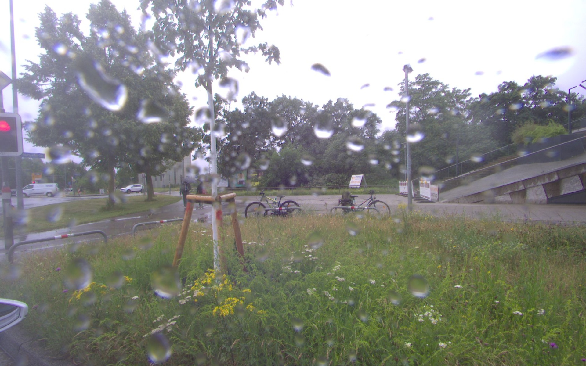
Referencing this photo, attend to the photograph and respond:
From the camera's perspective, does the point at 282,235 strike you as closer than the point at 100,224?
Yes

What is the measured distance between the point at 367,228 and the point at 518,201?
424 inches

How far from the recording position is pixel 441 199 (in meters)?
15.8

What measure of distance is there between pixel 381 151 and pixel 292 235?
3719cm

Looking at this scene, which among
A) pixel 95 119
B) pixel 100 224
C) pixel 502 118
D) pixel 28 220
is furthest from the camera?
pixel 502 118

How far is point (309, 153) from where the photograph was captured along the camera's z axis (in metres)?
48.6

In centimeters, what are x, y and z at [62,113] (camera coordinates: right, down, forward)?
(-1070, -335, 1389)

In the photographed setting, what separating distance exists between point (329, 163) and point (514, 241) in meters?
38.6

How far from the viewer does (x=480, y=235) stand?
17.4 feet

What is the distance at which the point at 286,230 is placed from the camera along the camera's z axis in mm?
6916

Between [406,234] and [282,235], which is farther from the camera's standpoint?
[282,235]

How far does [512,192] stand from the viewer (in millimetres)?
13480

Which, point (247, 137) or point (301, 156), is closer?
point (301, 156)

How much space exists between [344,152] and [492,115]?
19.8 m

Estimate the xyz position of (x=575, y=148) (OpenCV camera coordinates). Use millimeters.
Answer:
(11813, -1626, 12541)

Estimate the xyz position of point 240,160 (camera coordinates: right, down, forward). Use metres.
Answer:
(-8.48, -4.37, 47.88)

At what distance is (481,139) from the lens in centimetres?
3491

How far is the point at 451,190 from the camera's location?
18954 mm

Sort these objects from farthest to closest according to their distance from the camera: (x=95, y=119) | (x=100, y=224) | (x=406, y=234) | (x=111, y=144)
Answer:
(x=111, y=144) → (x=95, y=119) → (x=100, y=224) → (x=406, y=234)

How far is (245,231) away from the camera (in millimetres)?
6846

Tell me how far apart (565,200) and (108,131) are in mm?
20796

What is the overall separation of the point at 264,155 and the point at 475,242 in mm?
40344

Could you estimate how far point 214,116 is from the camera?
134 inches
